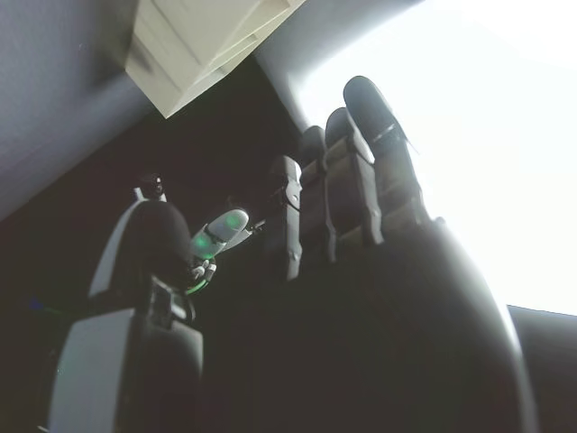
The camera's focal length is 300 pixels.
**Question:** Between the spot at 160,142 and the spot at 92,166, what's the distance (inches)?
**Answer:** I get 7.3 in.

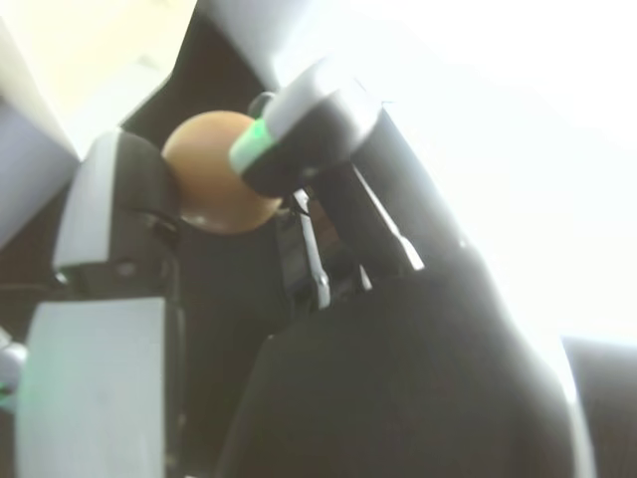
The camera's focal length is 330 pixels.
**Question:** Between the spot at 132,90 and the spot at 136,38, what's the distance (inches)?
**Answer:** I get 3.9 in.

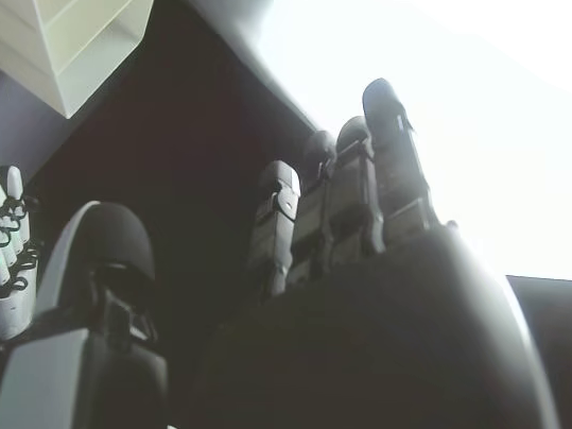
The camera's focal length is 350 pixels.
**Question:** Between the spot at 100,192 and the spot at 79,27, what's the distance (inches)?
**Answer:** I get 23.8 in.

